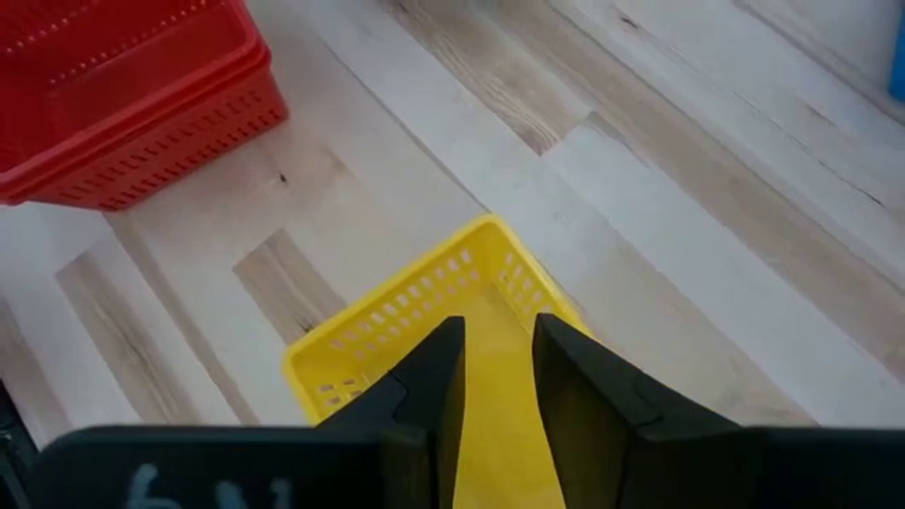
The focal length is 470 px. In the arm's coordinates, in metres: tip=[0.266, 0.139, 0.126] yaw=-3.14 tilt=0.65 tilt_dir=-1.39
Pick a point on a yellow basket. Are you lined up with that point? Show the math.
Yellow basket: pixel (478, 280)
Where the gripper would land if it went straight down: (511, 363)
Error right in the image ≈ -0.015 m
Error up in the image ≈ 0.043 m
Image right, in the arm's axes = (cos(yaw), sin(yaw)) = (cos(-3.14), sin(-3.14)) = (-1.000, -0.002)
Image up, in the arm's axes = (-sin(yaw), cos(yaw)) = (0.002, -1.000)
Move = error right × image right + error up × image up = -0.015 × (-1.000, -0.002) + 0.043 × (0.002, -1.000) = (0.015, -0.043) m
Goal = tip + move = (0.266, 0.139) + (0.015, -0.043) = (0.281, 0.096) m
Length of the move = √(0.015² + (-0.043)²) = 0.046 m
Lined up (within 0.02 m)? 0.046 ≥ 0.02, so no
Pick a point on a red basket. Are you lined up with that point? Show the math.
Red basket: pixel (130, 119)
Where the gripper would land if it went straight down: (511, 363)
Error right in the image ≈ -0.177 m
Error up in the image ≈ 0.111 m
Image right, in the arm's axes = (cos(yaw), sin(yaw)) = (cos(-3.14), sin(-3.14)) = (-1.000, -0.002)
Image up, in the arm's axes = (-sin(yaw), cos(yaw)) = (0.002, -1.000)
Move = error right × image right + error up × image up = -0.177 × (-1.000, -0.002) + 0.111 × (0.002, -1.000) = (0.177, -0.111) m
Goal = tip + move = (0.266, 0.139) + (0.177, -0.111) = (0.443, 0.028) m
Length of the move = √(0.177² + (-0.111)²) = 0.209 m
Lined up (within 0.02 m)? 0.209 ≥ 0.02, so no
